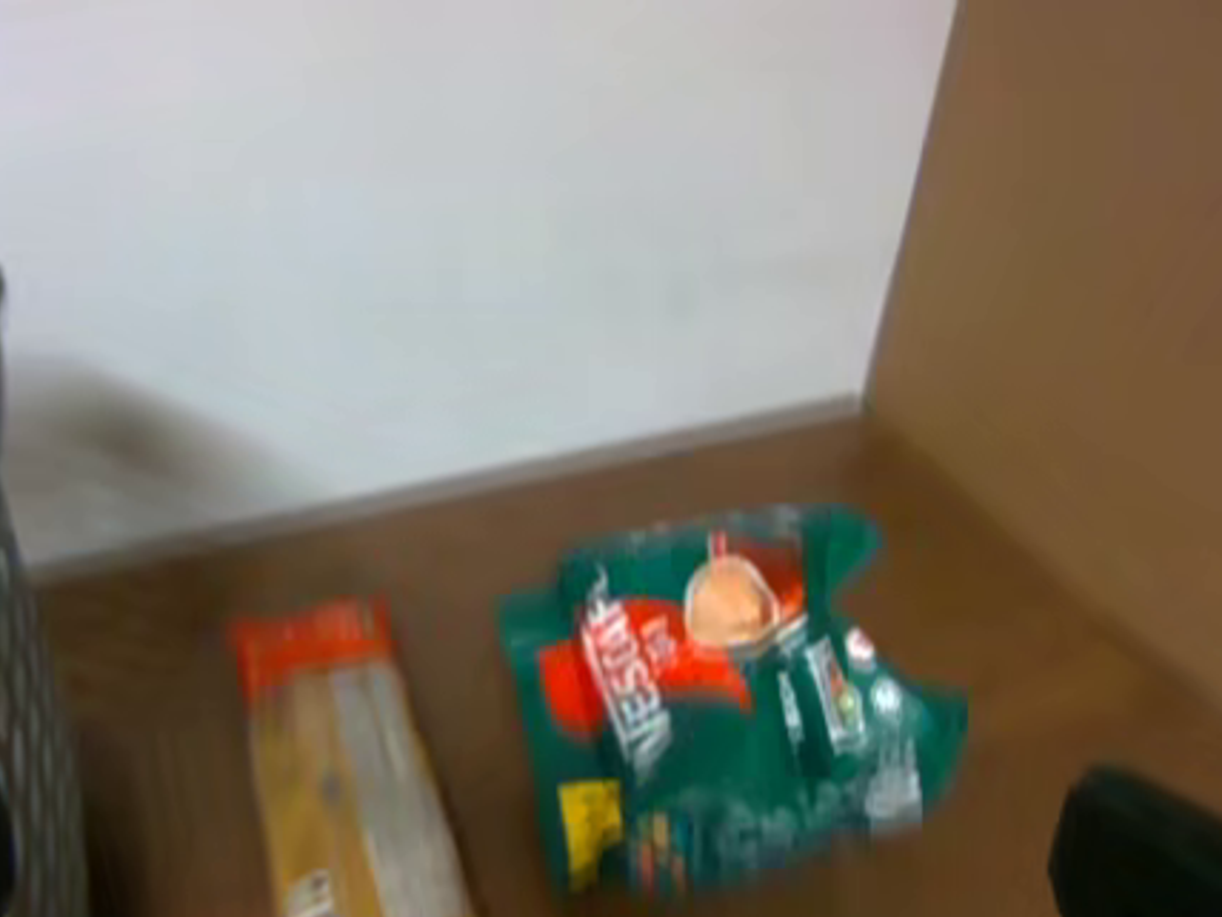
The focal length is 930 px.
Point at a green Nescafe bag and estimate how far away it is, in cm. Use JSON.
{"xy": [738, 741], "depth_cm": 42.4}
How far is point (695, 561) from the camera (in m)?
0.50
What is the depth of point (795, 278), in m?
0.70
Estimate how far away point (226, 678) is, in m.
0.54
